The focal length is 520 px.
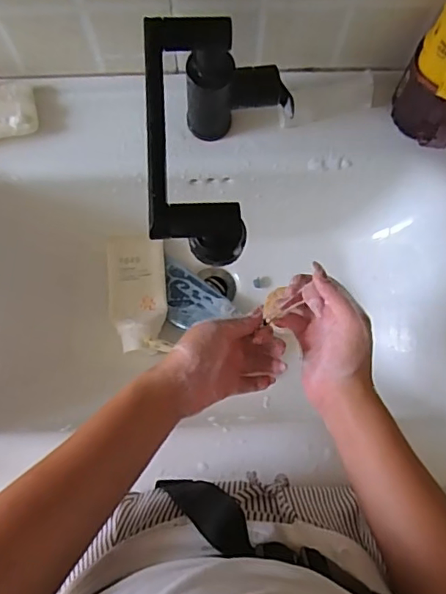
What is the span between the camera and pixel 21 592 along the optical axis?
0.325 m

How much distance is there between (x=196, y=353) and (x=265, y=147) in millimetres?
290

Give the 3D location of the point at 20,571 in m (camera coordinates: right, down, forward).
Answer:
(-0.123, 0.168, 0.324)

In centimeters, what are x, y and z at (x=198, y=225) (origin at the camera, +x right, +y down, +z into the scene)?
(-1.9, -5.6, 40.6)

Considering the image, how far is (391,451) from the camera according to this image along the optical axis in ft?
1.310

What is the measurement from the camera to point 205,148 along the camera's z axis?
610mm

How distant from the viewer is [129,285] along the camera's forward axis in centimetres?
68.9

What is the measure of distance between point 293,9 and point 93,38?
0.703 ft

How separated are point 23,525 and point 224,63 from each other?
413 millimetres

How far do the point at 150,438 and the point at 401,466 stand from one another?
19.2 centimetres

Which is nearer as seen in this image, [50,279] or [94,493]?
[94,493]

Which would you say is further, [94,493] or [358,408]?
[358,408]

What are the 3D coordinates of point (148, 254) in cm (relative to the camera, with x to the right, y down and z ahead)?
(-9.9, -5.7, 69.6)

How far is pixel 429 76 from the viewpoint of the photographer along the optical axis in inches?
20.49

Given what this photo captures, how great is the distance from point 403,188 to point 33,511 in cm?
52.3

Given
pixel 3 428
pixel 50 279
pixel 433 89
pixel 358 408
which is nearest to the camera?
pixel 358 408

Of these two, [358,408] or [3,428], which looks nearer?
[358,408]

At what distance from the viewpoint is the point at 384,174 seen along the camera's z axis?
0.639 metres

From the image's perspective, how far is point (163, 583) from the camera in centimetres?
31.0

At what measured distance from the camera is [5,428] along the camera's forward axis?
22.57 inches

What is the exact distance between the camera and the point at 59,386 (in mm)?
624

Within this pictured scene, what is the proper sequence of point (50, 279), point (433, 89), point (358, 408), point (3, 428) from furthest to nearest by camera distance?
1. point (50, 279)
2. point (3, 428)
3. point (433, 89)
4. point (358, 408)

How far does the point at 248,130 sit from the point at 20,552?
1.571 feet
